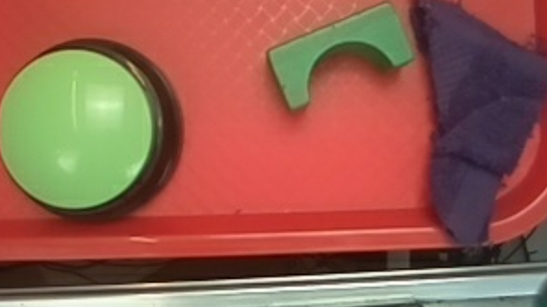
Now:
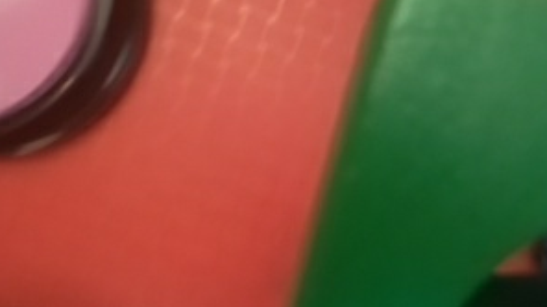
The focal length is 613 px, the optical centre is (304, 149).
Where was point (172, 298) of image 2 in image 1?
[217, 80]
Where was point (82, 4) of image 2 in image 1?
out of view
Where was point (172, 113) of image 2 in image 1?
out of view
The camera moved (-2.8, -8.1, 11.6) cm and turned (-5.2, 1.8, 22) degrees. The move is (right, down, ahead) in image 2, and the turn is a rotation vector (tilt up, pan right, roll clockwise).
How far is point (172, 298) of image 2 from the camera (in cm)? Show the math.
Same point in image 1: (217, 80)
Lens distortion: small
With the camera's turn undone = (217, 80) rotated by (5.2, -1.8, -22) degrees = (166, 66)
Shift in y = 66 - 298 = -232 px
Pixels from centre = 66 - 149 = -83 px
Depth = (focal length × move down - pixels from centre × move ahead) / shift = (613 × (-8.1) - (-83) × 11.6) / (-232) = (-4965.3 - (-962.8)) / (-232) = -4002.5 / (-232) = 17.3 cm
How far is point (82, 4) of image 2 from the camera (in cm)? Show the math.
Same point in image 1: out of view, so can't triangulate
Depth by eye ≈ 13.6 cm
